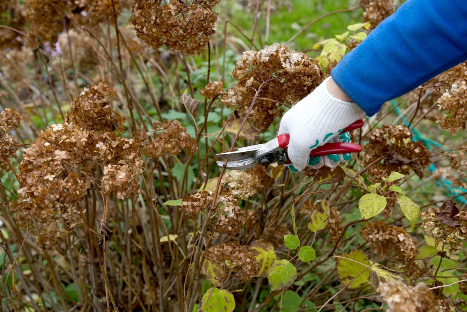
Query: I'm about to grab the green leaf at (353,268). How wide is it, in m?
Result: 0.058 meters
Query: I'm about to grab the white knitted glove. How wide is it, in m?
Result: 0.107 meters
Query: camera to the shear blade at (238,155) distance pls
Give it in m.
Result: 0.787 meters
